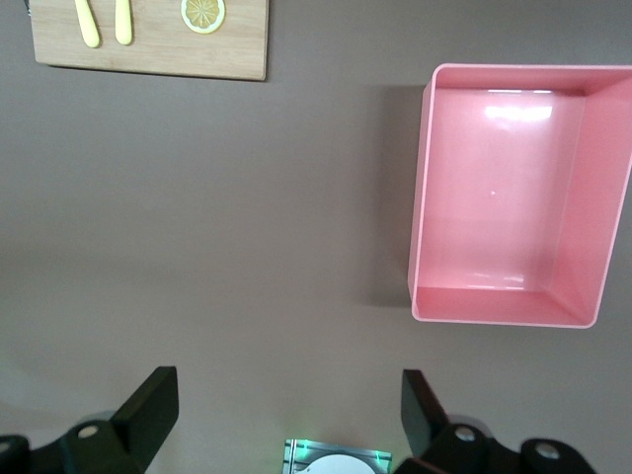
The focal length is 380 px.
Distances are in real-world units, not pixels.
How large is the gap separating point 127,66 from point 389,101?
1.238 ft

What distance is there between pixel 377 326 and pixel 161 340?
37.3 centimetres

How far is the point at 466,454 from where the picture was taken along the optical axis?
9.6 centimetres

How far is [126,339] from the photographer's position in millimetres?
667

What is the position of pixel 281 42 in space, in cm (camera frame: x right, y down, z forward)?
(-5.1, -27.3, 53.0)

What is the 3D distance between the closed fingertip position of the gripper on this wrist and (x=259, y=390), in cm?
55.9

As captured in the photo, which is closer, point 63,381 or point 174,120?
point 174,120

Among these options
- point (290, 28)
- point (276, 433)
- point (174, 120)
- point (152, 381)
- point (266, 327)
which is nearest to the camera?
point (152, 381)

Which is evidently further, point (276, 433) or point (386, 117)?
point (276, 433)

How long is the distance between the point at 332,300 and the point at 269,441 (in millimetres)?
307

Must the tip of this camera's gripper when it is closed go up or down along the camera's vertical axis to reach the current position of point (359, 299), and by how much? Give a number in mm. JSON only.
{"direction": "down", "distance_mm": 39}

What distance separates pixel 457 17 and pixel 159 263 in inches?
22.54

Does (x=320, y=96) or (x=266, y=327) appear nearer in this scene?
(x=320, y=96)

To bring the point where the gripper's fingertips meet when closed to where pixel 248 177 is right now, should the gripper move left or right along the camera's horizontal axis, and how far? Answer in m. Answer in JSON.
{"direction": "left", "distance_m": 0.095}

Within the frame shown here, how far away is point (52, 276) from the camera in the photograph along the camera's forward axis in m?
0.646

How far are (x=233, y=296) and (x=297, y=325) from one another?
0.382ft

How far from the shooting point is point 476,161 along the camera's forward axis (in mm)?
551

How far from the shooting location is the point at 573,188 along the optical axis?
54.5 cm

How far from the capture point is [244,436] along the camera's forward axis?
0.702 metres

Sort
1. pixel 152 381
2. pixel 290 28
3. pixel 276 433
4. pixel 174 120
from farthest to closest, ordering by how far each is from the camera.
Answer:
pixel 276 433
pixel 174 120
pixel 290 28
pixel 152 381

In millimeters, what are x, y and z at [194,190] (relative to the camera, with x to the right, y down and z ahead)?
(-193, -75, 591)

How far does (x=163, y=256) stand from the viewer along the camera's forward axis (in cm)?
62.3

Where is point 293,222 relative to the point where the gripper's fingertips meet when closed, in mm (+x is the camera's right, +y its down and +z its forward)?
(-27, -85, 430)

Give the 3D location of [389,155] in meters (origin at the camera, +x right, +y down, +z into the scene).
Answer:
(0.104, -0.121, 0.558)

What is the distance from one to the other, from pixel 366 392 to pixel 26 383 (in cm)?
63.0

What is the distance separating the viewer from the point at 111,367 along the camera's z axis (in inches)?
26.94

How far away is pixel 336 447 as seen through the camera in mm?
693
